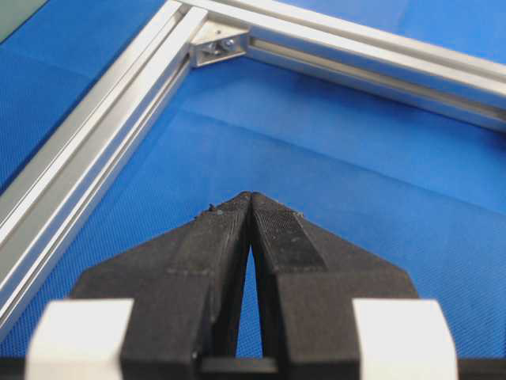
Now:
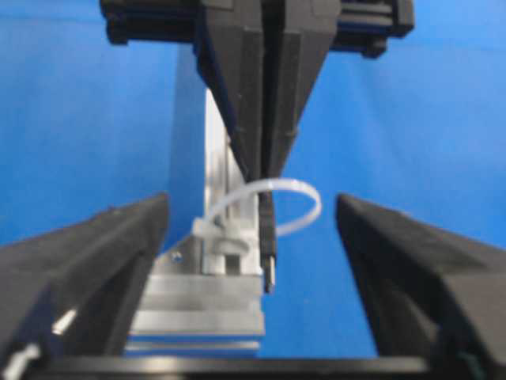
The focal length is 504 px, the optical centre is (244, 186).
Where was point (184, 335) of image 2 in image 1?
out of view
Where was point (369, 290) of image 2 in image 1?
on the gripper
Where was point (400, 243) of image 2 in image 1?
on the gripper
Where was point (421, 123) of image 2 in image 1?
out of view
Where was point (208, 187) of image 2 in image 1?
out of view
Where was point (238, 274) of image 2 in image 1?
out of view
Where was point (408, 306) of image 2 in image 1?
on the gripper
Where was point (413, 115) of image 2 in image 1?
out of view
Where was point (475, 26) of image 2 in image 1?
out of view
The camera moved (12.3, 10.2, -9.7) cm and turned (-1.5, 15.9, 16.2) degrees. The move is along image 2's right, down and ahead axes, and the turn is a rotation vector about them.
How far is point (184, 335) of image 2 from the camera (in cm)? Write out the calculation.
Match in image 1: out of view, so can't triangulate
Depth by eye ~ 22.8 cm
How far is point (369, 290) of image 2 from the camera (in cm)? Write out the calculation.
Match in image 1: it moves with the camera, so can't triangulate
Depth by eye ~ 13.3 cm
